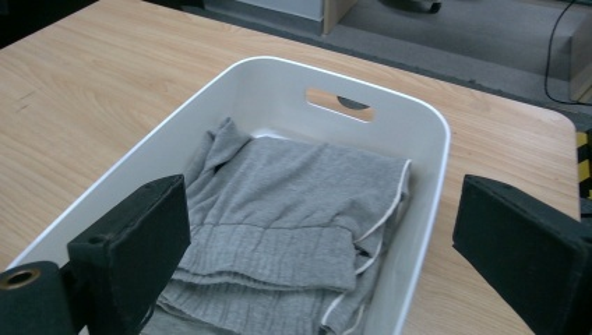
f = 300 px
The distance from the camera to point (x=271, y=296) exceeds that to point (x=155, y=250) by 14.3 centimeters.
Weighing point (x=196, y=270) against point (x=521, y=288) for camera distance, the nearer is point (x=521, y=288).
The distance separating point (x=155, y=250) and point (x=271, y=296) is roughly 16.1 centimeters.
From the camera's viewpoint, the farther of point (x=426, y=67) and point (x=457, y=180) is point (x=426, y=67).
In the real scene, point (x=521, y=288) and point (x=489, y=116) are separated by 36.5 centimeters, point to point.
